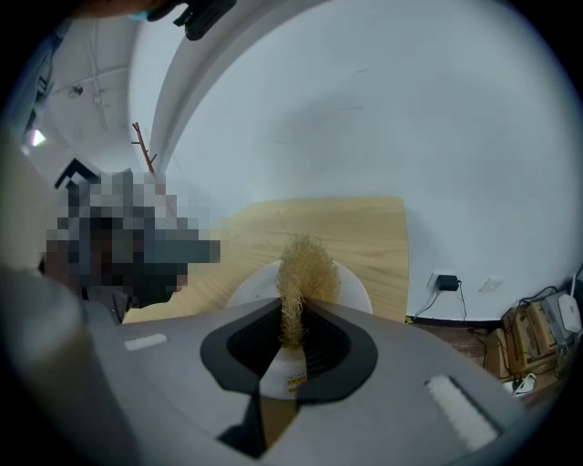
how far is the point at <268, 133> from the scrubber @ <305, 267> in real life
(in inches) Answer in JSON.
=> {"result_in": 18.5}
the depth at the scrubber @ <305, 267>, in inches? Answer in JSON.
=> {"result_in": 4.4}
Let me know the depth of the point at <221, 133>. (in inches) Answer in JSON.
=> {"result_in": 19.6}
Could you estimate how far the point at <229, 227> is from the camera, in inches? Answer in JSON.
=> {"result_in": 16.5}
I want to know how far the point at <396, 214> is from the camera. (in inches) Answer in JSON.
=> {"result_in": 9.1}
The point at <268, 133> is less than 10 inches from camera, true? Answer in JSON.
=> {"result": false}
